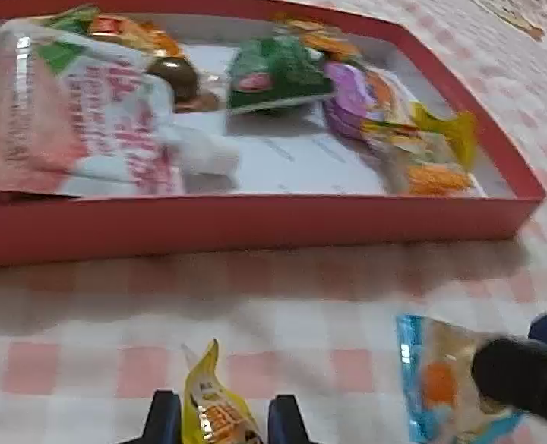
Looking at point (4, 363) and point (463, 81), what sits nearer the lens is point (4, 363).
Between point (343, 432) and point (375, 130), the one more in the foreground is point (343, 432).
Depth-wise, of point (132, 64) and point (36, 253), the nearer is point (36, 253).
